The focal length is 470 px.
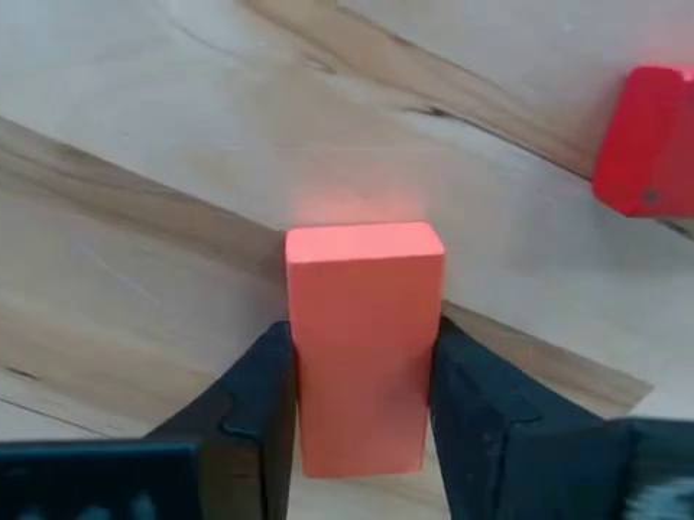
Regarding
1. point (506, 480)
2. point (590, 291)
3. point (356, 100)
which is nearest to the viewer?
point (506, 480)

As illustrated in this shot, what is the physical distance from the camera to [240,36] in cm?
8.0

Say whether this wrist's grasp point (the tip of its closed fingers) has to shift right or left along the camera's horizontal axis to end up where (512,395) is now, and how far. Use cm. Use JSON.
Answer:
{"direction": "right", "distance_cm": 2.3}

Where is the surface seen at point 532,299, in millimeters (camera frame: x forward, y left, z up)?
(111, -43, -9)

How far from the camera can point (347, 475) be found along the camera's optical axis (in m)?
0.11

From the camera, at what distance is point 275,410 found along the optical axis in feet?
0.24

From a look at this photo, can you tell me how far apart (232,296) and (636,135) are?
84 mm

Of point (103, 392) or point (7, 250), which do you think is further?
point (103, 392)

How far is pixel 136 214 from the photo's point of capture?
3.66 inches

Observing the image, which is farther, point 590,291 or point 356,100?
point 590,291

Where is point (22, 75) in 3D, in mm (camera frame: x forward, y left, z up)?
(79, 58, 33)

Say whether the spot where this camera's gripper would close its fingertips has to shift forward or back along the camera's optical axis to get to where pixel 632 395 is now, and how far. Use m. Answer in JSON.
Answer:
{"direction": "forward", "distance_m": 0.019}

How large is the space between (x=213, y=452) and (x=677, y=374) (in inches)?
5.00

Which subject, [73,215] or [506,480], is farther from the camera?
[73,215]

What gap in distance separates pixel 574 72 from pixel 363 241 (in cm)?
4.9

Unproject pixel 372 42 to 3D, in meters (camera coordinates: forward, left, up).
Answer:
(0.082, -0.004, 0.038)

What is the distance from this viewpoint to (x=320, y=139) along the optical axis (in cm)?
8.9

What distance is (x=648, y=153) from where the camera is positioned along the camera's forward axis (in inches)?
3.29

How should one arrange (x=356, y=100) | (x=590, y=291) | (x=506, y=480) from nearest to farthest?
(x=506, y=480) < (x=356, y=100) < (x=590, y=291)

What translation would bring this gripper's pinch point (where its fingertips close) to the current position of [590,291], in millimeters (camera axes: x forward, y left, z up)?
(2, -53, 12)

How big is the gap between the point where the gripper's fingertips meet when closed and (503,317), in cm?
3.5

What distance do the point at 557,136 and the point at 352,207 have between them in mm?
42

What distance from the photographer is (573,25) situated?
0.08 meters

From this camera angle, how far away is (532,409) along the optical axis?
6.8cm

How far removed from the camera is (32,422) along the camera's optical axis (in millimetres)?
118

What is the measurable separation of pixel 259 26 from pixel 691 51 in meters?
0.08

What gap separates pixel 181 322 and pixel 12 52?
6.2cm
